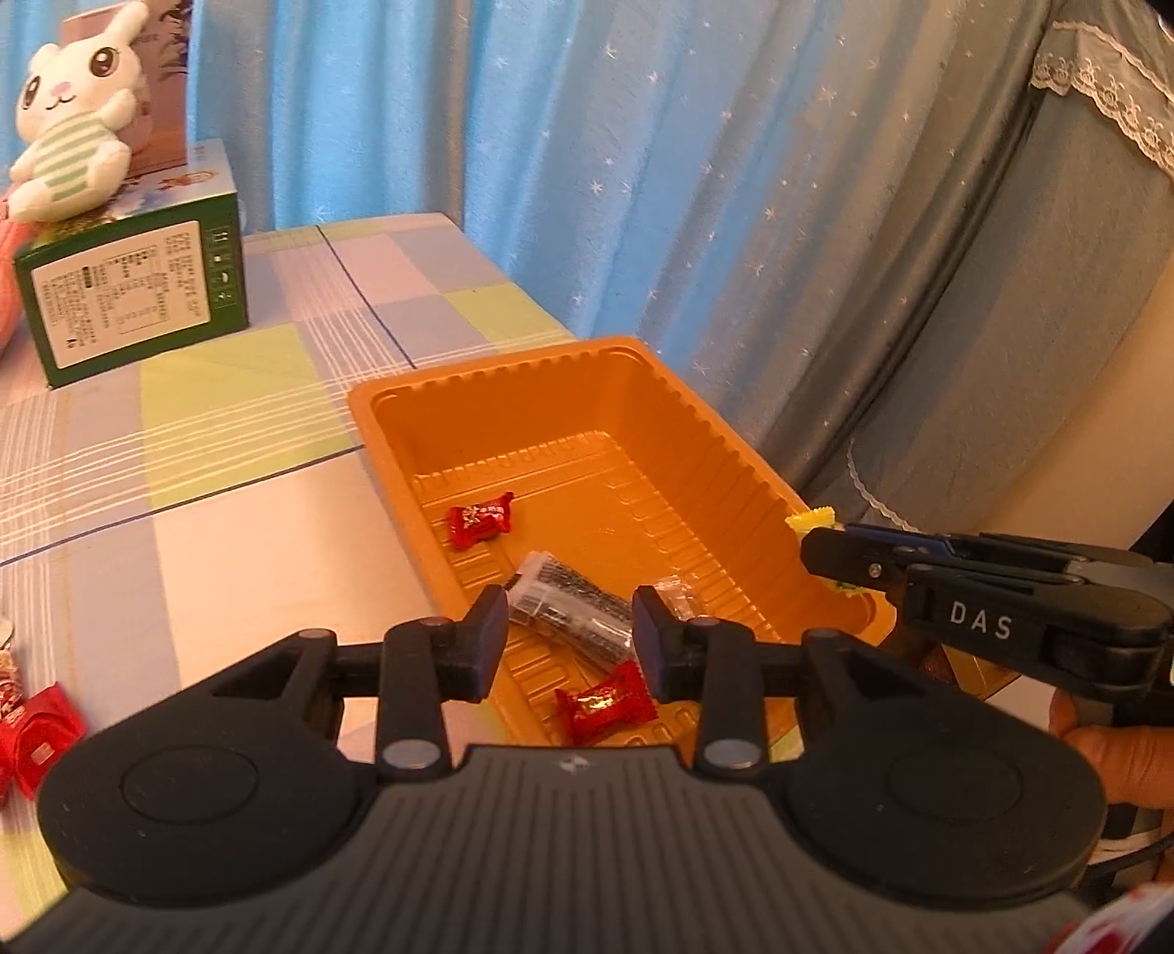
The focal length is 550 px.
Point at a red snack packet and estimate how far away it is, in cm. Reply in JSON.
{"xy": [478, 521], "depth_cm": 31.3}
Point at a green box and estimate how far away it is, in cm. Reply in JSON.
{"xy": [140, 276], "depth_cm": 31.2}
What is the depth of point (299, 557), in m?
0.285
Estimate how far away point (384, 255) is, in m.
0.551
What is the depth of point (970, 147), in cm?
75.4
